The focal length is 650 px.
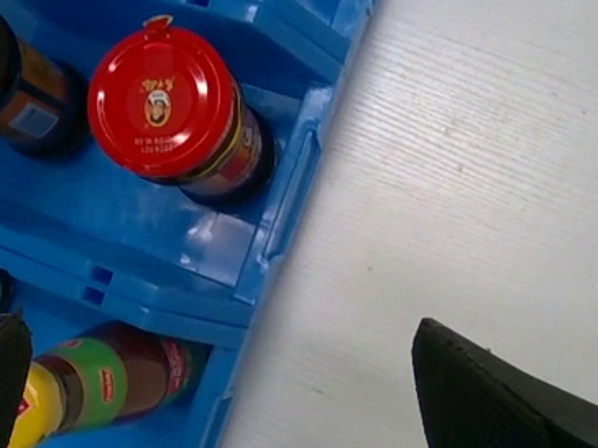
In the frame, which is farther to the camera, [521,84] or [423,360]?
[521,84]

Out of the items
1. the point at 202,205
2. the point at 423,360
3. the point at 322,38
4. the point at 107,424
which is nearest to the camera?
the point at 423,360

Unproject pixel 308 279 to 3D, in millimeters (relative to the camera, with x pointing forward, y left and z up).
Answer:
(400, -5, -35)

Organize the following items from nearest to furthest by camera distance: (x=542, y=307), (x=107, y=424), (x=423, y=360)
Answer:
(x=423, y=360)
(x=107, y=424)
(x=542, y=307)

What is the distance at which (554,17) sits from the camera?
39.8 cm

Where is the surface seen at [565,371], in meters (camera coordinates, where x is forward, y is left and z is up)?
(0.376, -0.152, -0.085)

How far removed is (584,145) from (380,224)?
125 mm

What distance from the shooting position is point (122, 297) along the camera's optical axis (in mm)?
300

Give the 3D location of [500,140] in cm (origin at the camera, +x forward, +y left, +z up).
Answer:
(39.4, -11.9, 4.9)

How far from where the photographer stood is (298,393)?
39.4cm

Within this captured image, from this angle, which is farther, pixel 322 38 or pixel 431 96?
pixel 431 96

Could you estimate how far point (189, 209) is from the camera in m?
0.412

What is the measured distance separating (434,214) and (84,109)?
0.231 m

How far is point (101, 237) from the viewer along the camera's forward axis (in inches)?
16.38

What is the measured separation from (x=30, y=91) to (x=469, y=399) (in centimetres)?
31.0

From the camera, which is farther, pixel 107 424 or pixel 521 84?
pixel 521 84

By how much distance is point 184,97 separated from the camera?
27.4 cm

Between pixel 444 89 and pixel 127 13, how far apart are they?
192 millimetres

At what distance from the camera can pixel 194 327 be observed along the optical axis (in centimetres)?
31.8

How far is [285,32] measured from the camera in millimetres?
318

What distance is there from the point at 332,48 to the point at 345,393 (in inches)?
7.89

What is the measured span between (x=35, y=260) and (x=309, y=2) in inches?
9.26

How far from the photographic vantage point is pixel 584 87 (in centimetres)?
39.1
